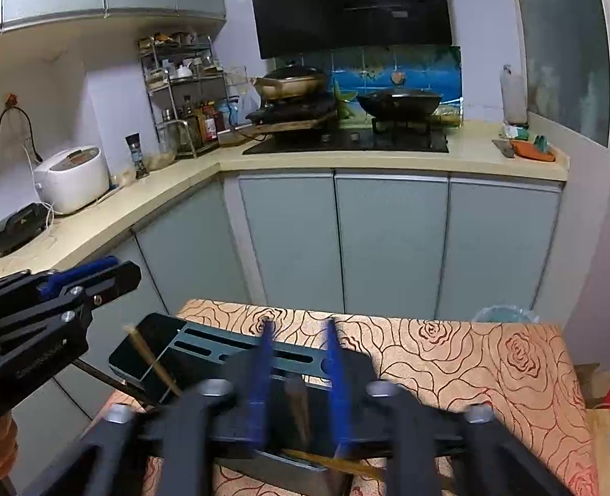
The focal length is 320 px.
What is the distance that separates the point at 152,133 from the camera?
4.044ft

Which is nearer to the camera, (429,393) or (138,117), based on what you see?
(429,393)

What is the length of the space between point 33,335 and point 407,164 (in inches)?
36.98

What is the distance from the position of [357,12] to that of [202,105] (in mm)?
824

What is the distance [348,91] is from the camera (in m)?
1.33

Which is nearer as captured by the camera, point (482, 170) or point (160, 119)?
point (482, 170)

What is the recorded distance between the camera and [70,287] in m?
0.13

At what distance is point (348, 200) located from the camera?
1014 mm

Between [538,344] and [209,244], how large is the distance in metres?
1.05

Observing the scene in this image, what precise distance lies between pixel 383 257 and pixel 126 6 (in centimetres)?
133.9

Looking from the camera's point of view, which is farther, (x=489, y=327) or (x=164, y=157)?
(x=164, y=157)

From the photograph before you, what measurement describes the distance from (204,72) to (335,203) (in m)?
0.94

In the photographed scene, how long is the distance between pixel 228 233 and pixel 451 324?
0.98 m

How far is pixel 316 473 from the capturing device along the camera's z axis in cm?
18.9

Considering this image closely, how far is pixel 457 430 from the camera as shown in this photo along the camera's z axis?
2.50 inches

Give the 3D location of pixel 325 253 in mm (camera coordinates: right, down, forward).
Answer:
(73, 19, 1160)

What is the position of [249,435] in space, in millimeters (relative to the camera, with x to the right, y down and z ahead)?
(-13, 45, 65)

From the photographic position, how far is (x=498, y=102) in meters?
1.10

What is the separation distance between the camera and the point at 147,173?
1141 mm

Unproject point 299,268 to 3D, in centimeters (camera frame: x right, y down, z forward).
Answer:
(-2.2, 8.0, 124.3)

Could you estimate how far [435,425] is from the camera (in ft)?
0.21

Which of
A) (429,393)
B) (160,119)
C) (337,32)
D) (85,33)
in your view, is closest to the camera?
(429,393)

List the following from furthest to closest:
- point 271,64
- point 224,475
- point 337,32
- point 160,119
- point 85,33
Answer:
1. point 271,64
2. point 160,119
3. point 337,32
4. point 85,33
5. point 224,475
